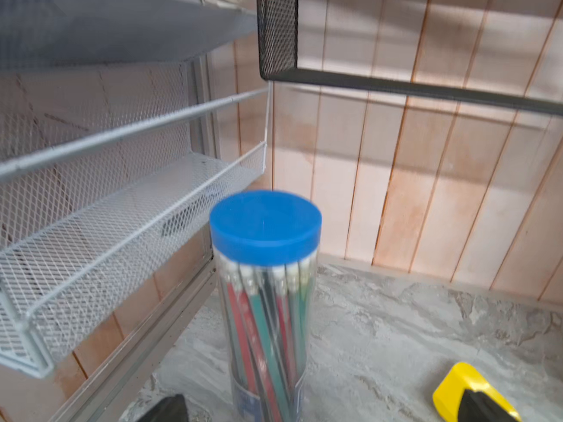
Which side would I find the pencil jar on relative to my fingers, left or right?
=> Left.
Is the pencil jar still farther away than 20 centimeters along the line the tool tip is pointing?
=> No.
